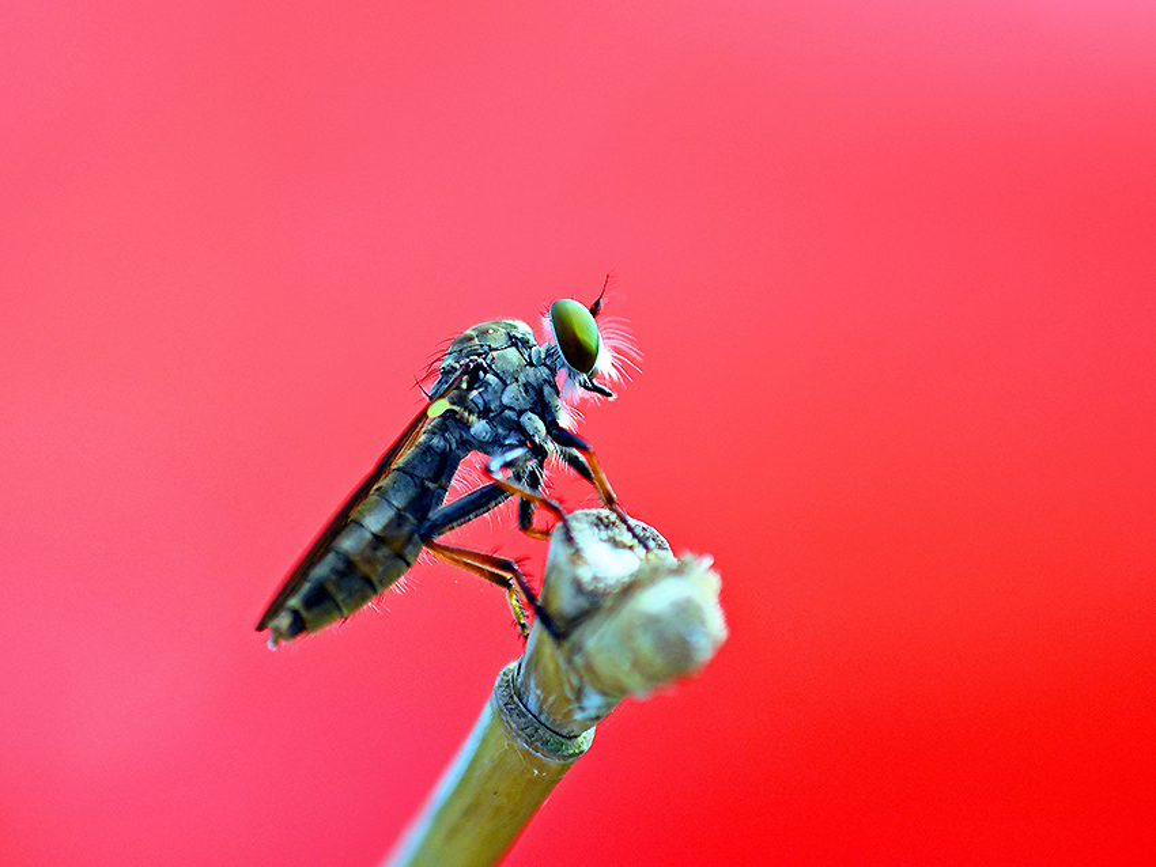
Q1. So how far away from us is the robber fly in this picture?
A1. 2in

